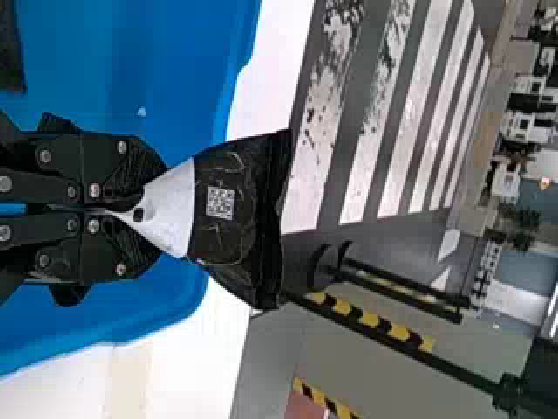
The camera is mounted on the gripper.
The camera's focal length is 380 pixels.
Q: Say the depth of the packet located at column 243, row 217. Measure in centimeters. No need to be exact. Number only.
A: 16
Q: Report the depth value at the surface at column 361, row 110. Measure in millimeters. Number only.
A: 2378
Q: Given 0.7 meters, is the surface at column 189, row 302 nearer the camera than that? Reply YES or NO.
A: YES
